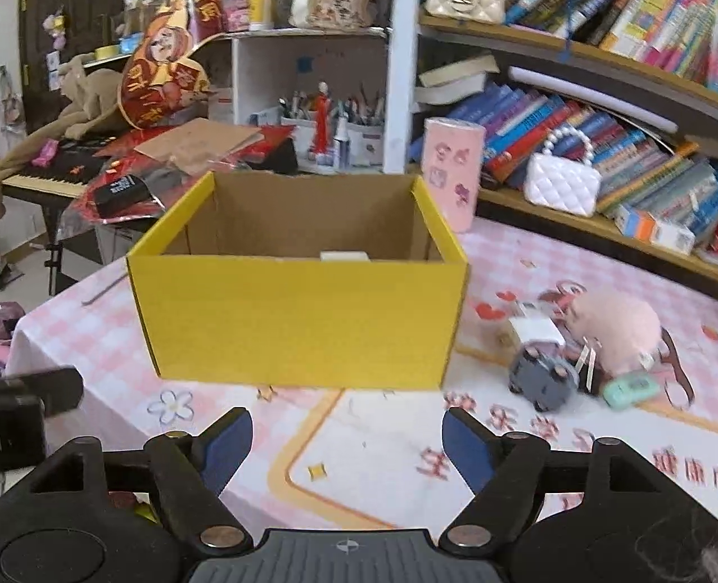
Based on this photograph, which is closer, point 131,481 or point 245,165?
point 131,481

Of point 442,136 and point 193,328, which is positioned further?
point 442,136

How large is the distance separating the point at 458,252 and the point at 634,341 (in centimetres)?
19.7

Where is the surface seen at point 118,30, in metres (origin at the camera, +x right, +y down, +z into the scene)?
(-0.848, -0.961, 1.111)

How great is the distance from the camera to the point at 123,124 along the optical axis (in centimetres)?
97.0

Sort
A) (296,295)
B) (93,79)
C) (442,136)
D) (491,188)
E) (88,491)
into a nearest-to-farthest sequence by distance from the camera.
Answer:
(88,491) → (296,295) → (442,136) → (491,188) → (93,79)

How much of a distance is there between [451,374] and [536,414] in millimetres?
82

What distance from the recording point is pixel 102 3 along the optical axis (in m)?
1.154

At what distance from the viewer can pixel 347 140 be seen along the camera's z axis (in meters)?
0.813

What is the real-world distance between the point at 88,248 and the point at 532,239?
1885 mm

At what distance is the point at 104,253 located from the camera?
1.386 meters

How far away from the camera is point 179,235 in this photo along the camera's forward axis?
1.146 feet

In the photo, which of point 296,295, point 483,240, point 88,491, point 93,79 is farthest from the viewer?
point 93,79

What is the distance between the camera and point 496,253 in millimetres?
566

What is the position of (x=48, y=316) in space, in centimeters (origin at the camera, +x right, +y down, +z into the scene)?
(-34.8, 2.4, 37.8)

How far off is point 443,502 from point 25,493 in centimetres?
24.6

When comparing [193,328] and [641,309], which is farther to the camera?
[641,309]

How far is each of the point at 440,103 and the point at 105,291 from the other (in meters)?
0.594

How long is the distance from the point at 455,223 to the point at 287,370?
385mm

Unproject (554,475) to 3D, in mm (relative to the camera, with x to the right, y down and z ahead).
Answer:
(43, 39, 78)

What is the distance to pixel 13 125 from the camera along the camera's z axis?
5.424 feet

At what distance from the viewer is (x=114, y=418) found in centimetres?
28.7

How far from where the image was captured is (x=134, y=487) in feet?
0.243
